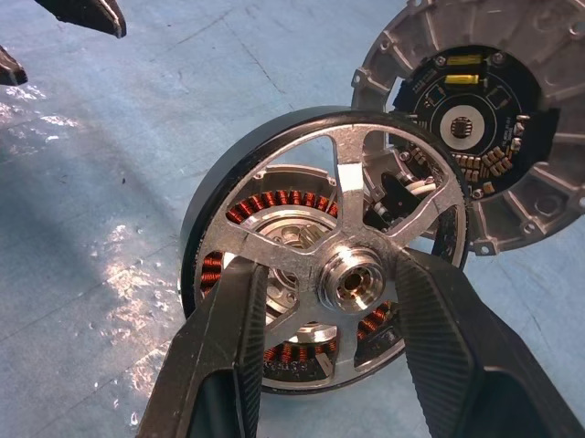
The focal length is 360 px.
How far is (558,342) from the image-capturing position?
17.9 centimetres

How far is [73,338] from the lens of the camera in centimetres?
13.8

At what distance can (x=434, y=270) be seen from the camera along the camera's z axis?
78 millimetres

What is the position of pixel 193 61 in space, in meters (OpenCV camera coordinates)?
(-0.064, -0.107, 0.238)

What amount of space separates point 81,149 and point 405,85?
0.159 m

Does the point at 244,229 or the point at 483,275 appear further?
the point at 483,275

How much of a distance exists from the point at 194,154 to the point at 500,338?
17.1cm

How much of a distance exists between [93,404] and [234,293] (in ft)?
0.309

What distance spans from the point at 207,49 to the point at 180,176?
114 mm

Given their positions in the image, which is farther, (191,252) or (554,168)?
(554,168)

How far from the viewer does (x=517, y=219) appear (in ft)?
0.394

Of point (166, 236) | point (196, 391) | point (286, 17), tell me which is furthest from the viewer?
point (286, 17)

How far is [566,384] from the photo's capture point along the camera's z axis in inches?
6.61

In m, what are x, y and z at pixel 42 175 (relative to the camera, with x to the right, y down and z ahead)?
(-0.119, -0.022, 0.172)

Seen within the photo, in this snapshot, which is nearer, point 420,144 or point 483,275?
point 420,144

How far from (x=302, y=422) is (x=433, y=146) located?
0.362 feet

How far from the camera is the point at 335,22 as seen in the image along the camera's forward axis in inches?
11.84

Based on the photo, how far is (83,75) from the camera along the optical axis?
21.1 centimetres

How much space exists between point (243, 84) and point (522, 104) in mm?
170

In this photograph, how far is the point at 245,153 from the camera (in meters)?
0.081

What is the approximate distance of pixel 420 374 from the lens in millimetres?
76

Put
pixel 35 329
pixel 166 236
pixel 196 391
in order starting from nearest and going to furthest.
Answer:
pixel 196 391
pixel 35 329
pixel 166 236

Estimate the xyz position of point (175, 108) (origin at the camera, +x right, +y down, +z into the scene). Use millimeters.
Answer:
(-68, -67, 212)
